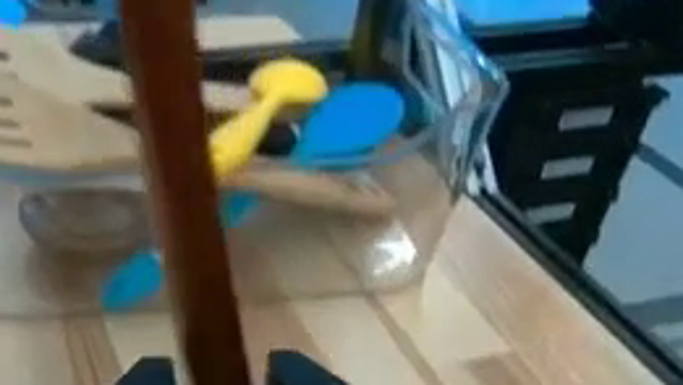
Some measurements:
How far into the scene is the point at (116, 147), counting from the camera, in inches? A rough figure will do.
=> 13 in.
How far into the scene is the point at (231, 137), counting from the camera, in inches? A rough figure will do.
=> 14 in.
How far into the scene is the point at (111, 95), counting from the camera, in inches? A rough figure will do.
=> 14 in.
How far into the scene is the point at (645, 255), counting from the camera, in inches? A rough figure will do.
=> 85 in.
How far into the scene is the point at (349, 3), counting from the camera, in inches? A rough figure will do.
=> 21 in.
How far into the scene is the point at (100, 195), counting from the camera, in inches? A rough figure will do.
=> 15 in.
the depth at the point at (577, 48), in inches? A rough figure will do.
=> 27 in.
How far is it from the point at (100, 195) over to the point at (231, 137), in inches? A rough figure will do.
=> 3 in.
